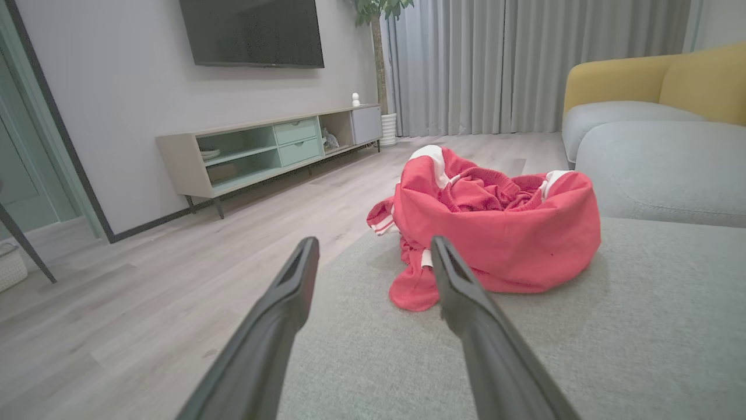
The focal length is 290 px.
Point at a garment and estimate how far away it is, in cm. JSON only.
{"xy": [501, 233], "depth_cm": 23.3}
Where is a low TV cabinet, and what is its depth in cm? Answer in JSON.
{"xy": [274, 146], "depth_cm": 195.2}
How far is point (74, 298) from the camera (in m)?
1.056
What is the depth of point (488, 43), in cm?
314.8
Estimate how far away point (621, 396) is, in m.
0.175
